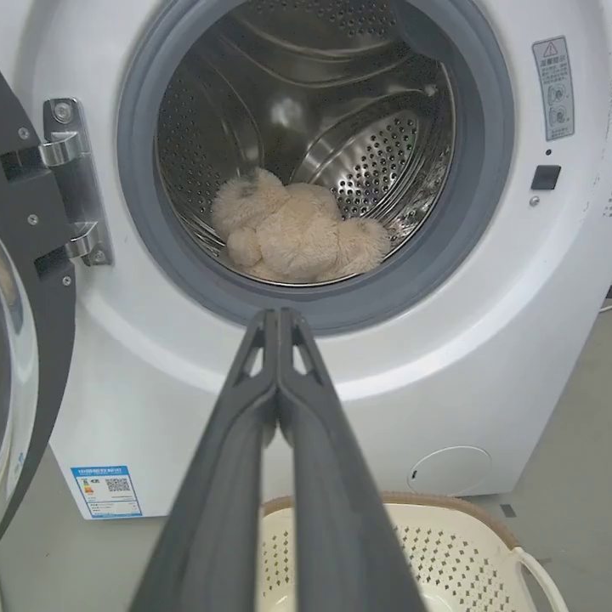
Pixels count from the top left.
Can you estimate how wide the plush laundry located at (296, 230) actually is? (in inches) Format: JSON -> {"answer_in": 4.9}
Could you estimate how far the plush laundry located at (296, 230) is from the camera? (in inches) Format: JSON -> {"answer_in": 19.0}
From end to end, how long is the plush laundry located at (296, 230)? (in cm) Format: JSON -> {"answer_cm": 20.8}
